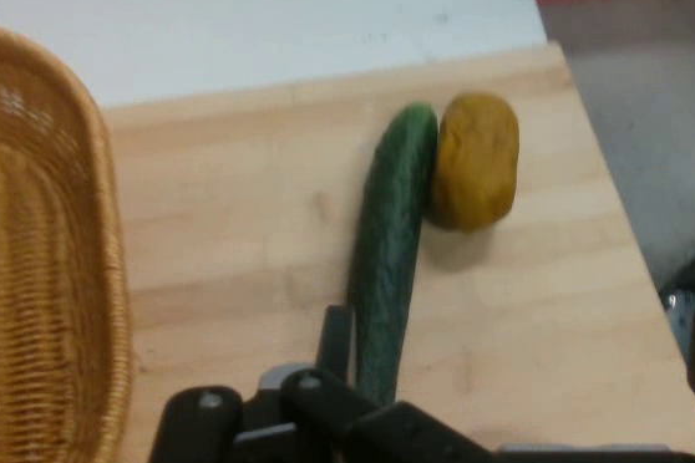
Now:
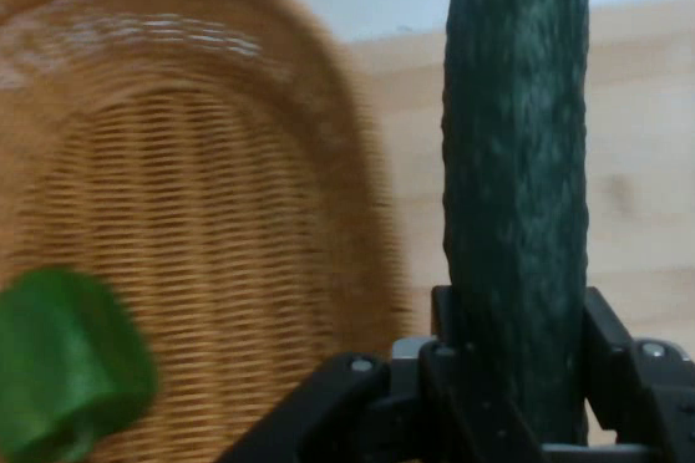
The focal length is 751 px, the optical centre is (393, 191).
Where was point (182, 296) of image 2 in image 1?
out of view
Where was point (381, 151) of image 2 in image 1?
[105, 154]
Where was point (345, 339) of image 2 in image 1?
[78, 331]
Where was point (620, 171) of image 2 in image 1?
[321, 191]
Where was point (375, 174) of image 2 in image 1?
[97, 171]
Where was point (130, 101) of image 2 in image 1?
out of view
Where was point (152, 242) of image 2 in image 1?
out of view
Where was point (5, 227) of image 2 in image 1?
out of view
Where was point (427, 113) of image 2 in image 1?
[168, 155]
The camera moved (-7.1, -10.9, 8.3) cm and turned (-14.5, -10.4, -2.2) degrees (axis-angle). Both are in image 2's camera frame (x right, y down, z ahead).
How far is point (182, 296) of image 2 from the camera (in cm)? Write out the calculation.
Match in image 1: out of view, so can't triangulate
Depth by eye ~ 37.9 cm
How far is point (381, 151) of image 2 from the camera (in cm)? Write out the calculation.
Match in image 1: (105, 154)
Lens distortion: small
Corrected for the turn = (105, 154) rotated by (14.5, 10.4, 2.2) degrees = (249, -45)
Shift in y = -45 - 151 = -196 px
Pixels from centre = -45 - 191 = -236 px
Depth = (focal length * move down - pixels from centre * move ahead) / shift = (751 * (-10.9) - (-236) * 8.3) / (-196) = (-8185.9 - (-1958.8)) / (-196) = -6227.1 / (-196) = 31.8 cm
